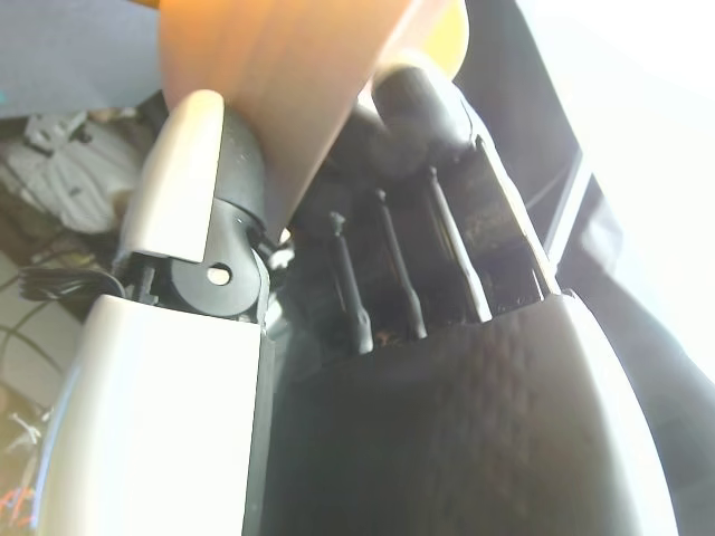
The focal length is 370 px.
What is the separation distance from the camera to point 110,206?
51.91 inches

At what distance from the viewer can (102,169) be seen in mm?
1293

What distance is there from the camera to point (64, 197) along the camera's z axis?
4.229 feet

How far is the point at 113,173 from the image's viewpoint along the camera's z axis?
4.280 ft
